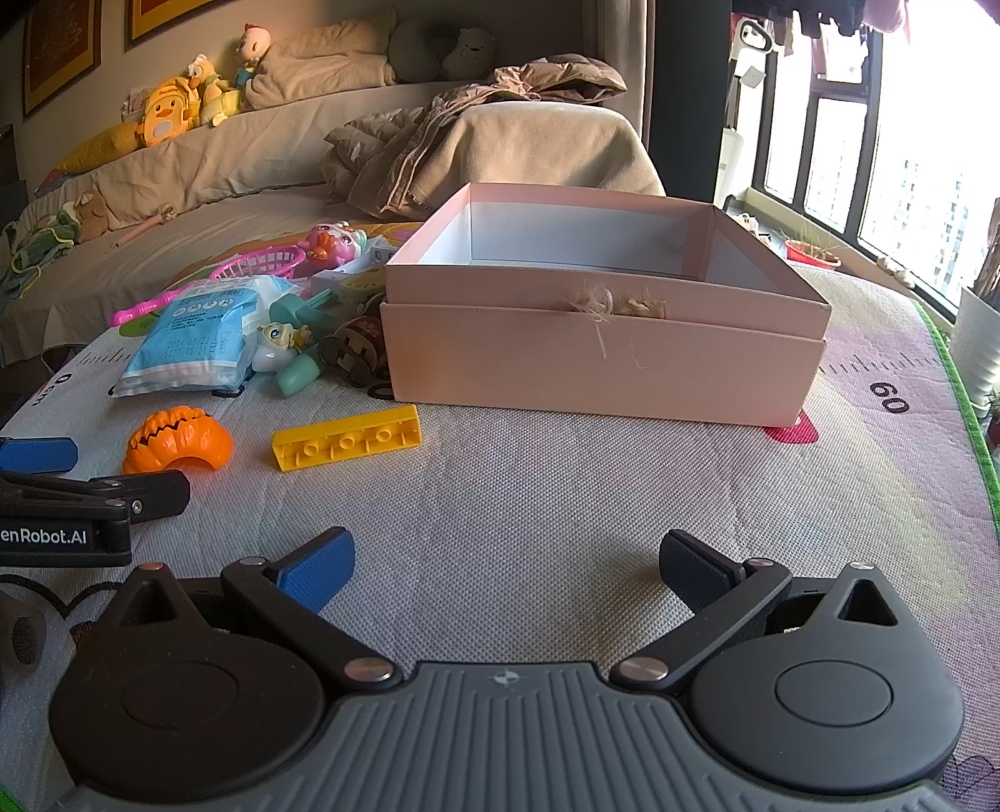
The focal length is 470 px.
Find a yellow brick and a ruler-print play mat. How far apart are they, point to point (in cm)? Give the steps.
Yellow brick: pixel (347, 438), depth ≈ 18.2 cm
Ruler-print play mat: pixel (563, 500), depth ≈ 17.1 cm
Difference across the image ≈ 8.8 cm
Depth difference = 18.2 - 17.1 = 1.1 cm
Straight-line distance = sqrt(difference across the image^2 + depth difference^2) = sqrt(8.8^2 + 1.1^2) = 8.9 cm
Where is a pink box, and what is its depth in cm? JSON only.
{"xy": [600, 350], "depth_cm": 18.7}
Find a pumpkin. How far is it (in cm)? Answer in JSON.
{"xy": [179, 441], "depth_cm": 16.1}
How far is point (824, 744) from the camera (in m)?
0.035
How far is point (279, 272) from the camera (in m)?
0.308
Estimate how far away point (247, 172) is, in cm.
109.3
